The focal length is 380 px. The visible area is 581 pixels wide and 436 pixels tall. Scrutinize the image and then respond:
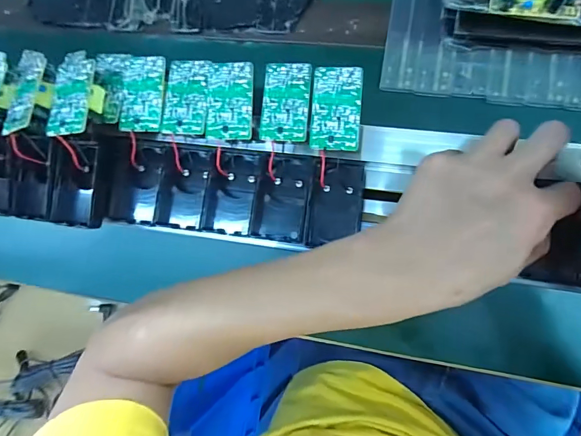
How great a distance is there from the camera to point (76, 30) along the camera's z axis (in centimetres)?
45.6

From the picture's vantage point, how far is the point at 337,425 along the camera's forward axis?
43.2 centimetres

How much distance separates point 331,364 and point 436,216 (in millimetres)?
347

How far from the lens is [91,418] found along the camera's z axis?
0.251m

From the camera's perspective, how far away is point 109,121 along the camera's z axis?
0.337 meters

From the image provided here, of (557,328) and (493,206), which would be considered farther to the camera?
(557,328)

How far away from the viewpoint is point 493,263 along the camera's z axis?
0.679 ft

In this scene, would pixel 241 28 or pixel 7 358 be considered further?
pixel 7 358

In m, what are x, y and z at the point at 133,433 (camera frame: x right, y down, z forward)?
(-0.095, 0.132, 0.252)

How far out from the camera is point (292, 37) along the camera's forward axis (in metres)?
0.397

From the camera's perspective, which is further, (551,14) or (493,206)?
(551,14)

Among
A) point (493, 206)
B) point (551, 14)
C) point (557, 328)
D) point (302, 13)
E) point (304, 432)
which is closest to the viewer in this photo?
point (493, 206)

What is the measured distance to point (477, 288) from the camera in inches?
8.61

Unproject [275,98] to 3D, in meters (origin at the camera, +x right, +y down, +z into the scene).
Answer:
(-0.010, -0.096, 0.305)

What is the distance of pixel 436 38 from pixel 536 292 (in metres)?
0.257

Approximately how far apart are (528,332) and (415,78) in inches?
10.08

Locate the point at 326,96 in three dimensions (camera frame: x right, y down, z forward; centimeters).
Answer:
(2.9, -9.4, 29.2)

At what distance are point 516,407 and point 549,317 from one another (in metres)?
0.163

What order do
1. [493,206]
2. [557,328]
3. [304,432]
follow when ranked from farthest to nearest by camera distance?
[304,432]
[557,328]
[493,206]

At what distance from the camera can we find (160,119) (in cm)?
32.6

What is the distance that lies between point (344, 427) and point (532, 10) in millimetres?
436

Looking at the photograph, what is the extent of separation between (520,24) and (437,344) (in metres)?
0.290

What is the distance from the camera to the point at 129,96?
336 millimetres
